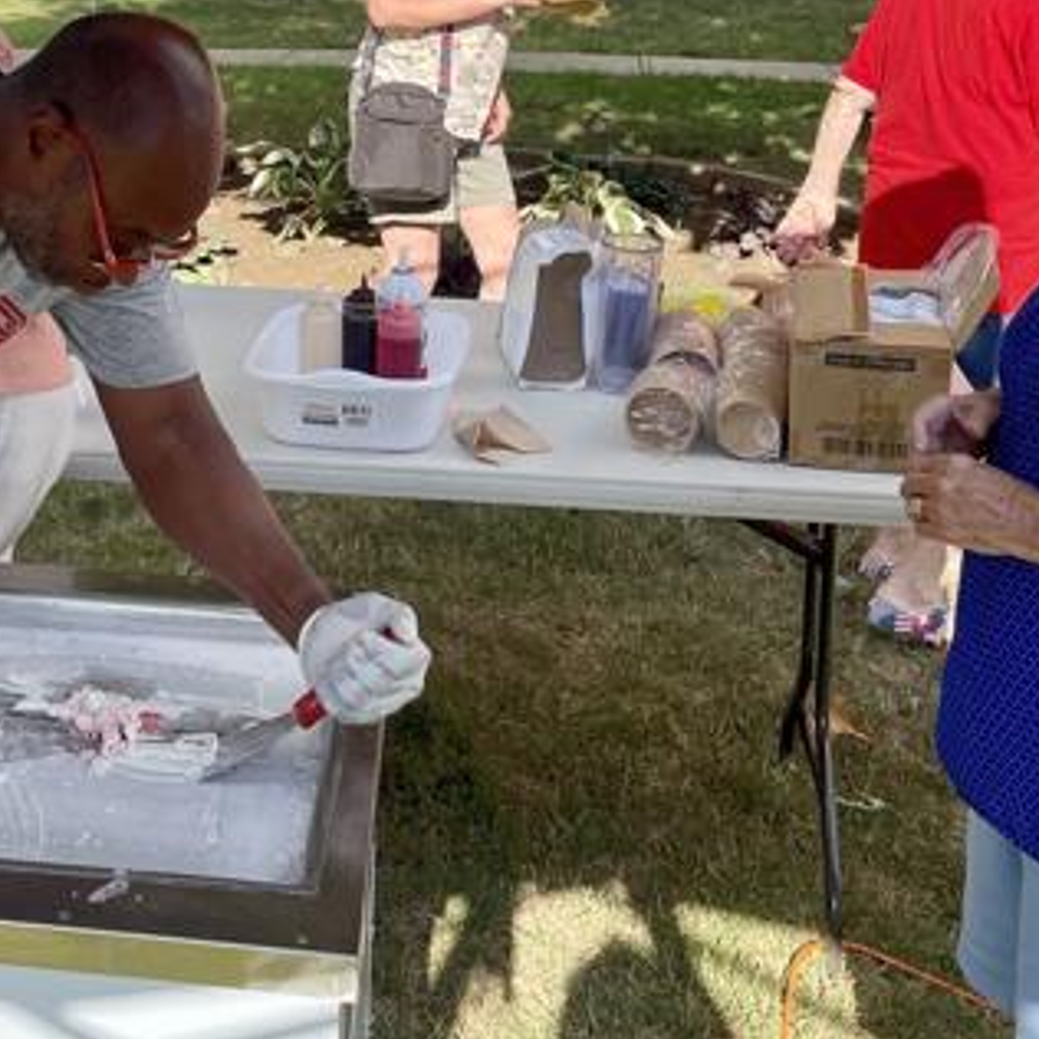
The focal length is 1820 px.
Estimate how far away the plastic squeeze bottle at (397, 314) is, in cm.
269.9
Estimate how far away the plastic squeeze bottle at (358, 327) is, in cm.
272.1
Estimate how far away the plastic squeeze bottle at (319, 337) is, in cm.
279.1
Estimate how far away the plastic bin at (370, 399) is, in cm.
266.8
